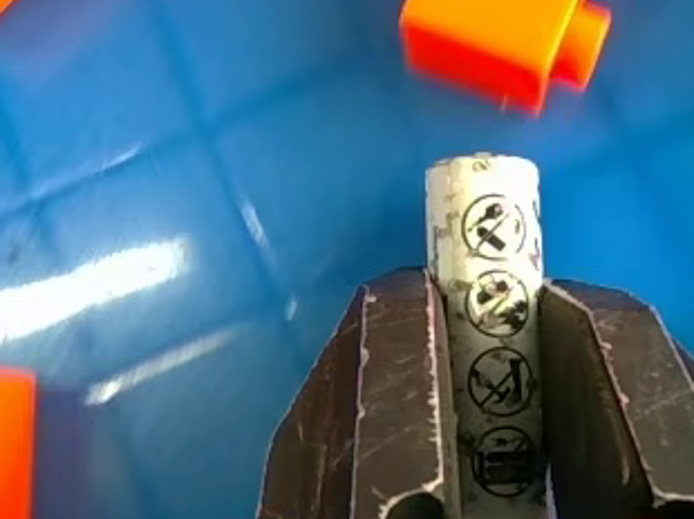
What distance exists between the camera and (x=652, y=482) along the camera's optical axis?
0.211 ft

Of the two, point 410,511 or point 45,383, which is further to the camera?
point 45,383

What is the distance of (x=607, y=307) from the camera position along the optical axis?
9.0 centimetres

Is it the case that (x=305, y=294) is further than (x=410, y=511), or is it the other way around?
(x=305, y=294)

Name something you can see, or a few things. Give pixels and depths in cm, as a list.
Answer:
- battery (489,305): 10.1 cm

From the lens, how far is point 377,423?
72mm

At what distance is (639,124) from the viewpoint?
0.113 metres

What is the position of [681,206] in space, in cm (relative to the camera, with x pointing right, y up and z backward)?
(4.3, 0.7, -11.1)

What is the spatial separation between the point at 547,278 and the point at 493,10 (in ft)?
0.107

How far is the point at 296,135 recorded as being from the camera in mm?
118

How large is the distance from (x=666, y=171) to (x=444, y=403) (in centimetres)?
5.4

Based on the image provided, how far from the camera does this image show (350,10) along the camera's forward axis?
0.395 ft

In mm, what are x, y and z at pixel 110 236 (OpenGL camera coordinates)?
(-30, 3, -118)

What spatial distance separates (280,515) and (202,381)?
0.049m

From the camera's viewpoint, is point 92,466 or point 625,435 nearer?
point 625,435

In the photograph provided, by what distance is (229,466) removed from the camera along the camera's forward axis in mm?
110

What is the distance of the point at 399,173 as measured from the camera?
116 mm

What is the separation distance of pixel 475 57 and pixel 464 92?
0.036 ft
